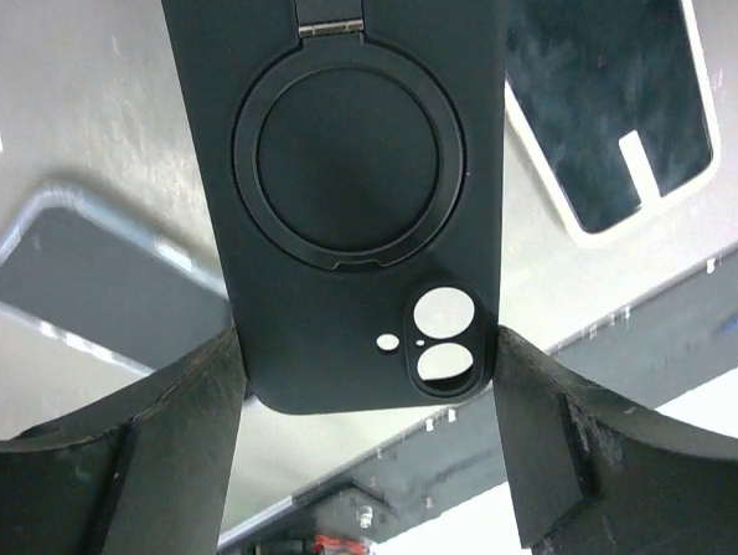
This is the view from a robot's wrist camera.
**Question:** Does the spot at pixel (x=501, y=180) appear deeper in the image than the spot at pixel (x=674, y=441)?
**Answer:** Yep

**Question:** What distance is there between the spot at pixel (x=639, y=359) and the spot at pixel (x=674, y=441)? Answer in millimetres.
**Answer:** ~302 millimeters

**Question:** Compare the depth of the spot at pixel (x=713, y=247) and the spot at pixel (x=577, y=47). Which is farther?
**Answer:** Probably the spot at pixel (x=713, y=247).

